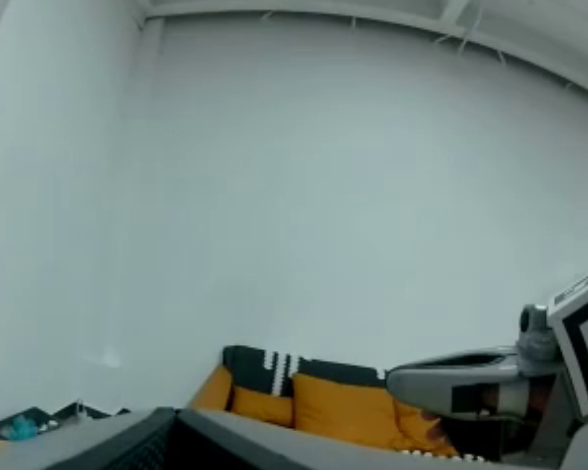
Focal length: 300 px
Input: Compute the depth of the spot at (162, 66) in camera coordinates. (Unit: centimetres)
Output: 171 centimeters
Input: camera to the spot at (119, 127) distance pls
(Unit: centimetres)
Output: 153 centimeters
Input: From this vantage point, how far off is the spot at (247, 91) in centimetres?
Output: 173 centimeters
